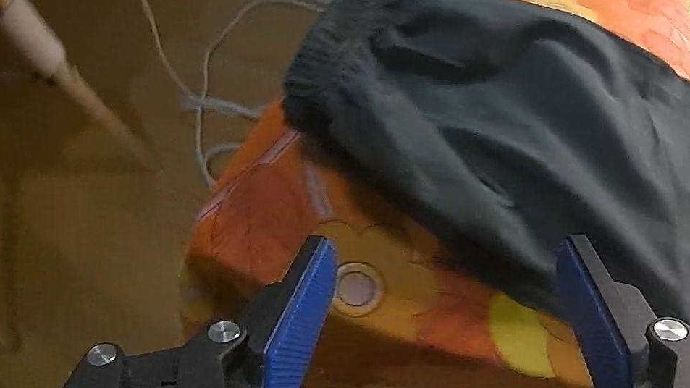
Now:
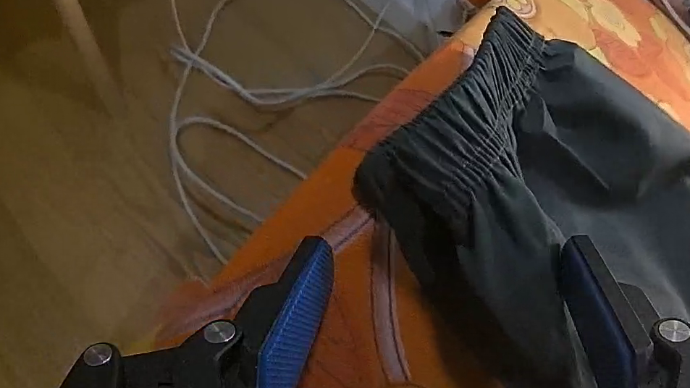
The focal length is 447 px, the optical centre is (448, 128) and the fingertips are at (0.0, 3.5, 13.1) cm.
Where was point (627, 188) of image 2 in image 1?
[480, 62]
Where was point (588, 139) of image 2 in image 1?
[436, 37]
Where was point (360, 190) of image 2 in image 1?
[288, 120]
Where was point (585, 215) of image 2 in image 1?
[457, 91]
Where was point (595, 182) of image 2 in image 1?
[451, 65]
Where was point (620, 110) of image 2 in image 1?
[444, 13]
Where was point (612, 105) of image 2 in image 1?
[441, 8]
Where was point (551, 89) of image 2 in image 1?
[396, 15]
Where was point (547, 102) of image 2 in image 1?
[394, 24]
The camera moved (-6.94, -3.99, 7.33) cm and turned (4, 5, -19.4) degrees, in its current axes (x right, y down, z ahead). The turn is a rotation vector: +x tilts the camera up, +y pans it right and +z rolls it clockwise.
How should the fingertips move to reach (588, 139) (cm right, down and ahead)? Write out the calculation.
In image 1: (436, 37)
Lens distortion: small
Corrected for the turn = (436, 37) rotated by (-4, -5, 19.4) degrees = (423, 63)
Disparity in x = 423 − 588 = -165 px
Pixels from centre = 423 − 448 = -25 px
Depth = (focal length × move right − pixels from centre × move ahead) ÷ disparity = (447 × (-6.94) − (-25) × 7.33) ÷ (-165) = (-3102.18 − (-183.25)) ÷ (-165) = -2918.93 ÷ (-165) = 17.7 cm
Right of the camera ≈ 5.8 cm
Down from the camera ≈ 0.5 cm
From the fingertips = (right, down, depth) − fingertips = (5.8, 0.5, 17.7) − (0.0, 3.5, 13.1) = (5.8, -3.0, 4.6) cm
Between the fingers? no
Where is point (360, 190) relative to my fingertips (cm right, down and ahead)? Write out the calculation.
In image 1: (288, 120)
Lens distortion: too large to triangulate
Depth ≈ 14.0 cm
Right of the camera = (x − centre x) × depth ÷ focal length = (360 − 448) × 14.0 ÷ 447 = -2.8 cm
Down from the camera = (y − centre y) × depth ÷ focal length = (190 − 128) × 14.0 ÷ 447 = 1.9 cm
From the fingertips = (right, down, depth) − fingertips = (-2.8, 1.9, 14.0) − (0.0, 3.5, 13.1) = (-2.8, -1.6, 0.9) cm
Between the fingers? maybe
